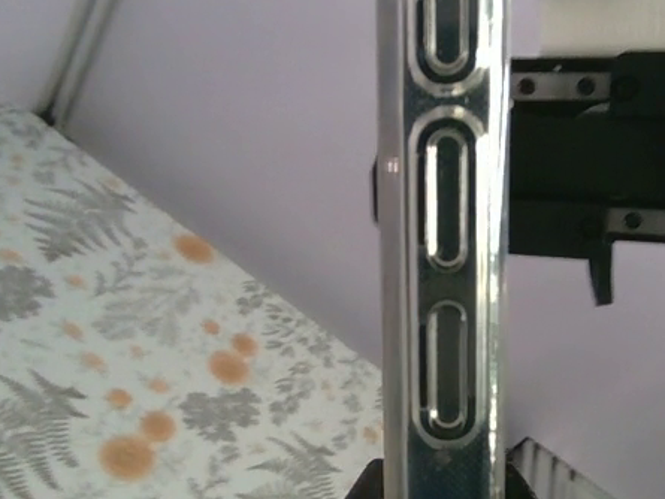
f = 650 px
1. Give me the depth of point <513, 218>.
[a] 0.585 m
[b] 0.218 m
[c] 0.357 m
b
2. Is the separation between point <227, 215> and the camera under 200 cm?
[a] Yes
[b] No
a
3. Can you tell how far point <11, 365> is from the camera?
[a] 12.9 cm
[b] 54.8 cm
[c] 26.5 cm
b
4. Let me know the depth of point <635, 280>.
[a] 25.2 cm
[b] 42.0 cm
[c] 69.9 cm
c
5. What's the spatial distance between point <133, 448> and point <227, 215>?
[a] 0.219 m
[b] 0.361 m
b
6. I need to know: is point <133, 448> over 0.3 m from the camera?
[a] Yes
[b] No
a
